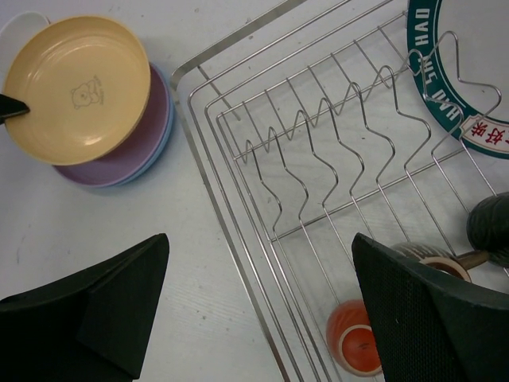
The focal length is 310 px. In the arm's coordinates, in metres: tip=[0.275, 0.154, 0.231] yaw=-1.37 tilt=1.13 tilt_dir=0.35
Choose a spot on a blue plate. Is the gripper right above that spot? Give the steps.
Blue plate: pixel (164, 139)
Where the gripper would land: (316, 254)
Gap right in the image ≈ -0.191 m
Gap up in the image ≈ 0.149 m
Image right, in the arm's axes = (cos(yaw), sin(yaw)) = (cos(-1.37), sin(-1.37)) = (0.199, -0.980)
Image up, in the arm's axes = (-sin(yaw), cos(yaw)) = (0.980, 0.199)
Move = gap right × image right + gap up × image up = -0.191 × (0.199, -0.980) + 0.149 × (0.980, 0.199) = (0.108, 0.217) m
Goal = tip + move = (0.275, 0.154) + (0.108, 0.217) = (0.383, 0.371) m
Distance to move = √(0.108² + 0.217²) = 0.242 m
Lined up (within 0.02 m)? 0.242 ≥ 0.02, so no
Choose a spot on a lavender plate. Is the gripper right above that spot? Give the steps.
Lavender plate: pixel (131, 155)
Where the gripper would land: (316, 254)
Gap right in the image ≈ -0.240 m
Gap up in the image ≈ 0.131 m
Image right, in the arm's axes = (cos(yaw), sin(yaw)) = (cos(-1.37), sin(-1.37)) = (0.199, -0.980)
Image up, in the arm's axes = (-sin(yaw), cos(yaw)) = (0.980, 0.199)
Move = gap right × image right + gap up × image up = -0.240 × (0.199, -0.980) + 0.131 × (0.980, 0.199) = (0.081, 0.261) m
Goal = tip + move = (0.275, 0.154) + (0.081, 0.261) = (0.356, 0.415) m
Distance to move = √(0.081² + 0.261²) = 0.273 m
Lined up (within 0.02 m)? 0.273 ≥ 0.02, so no
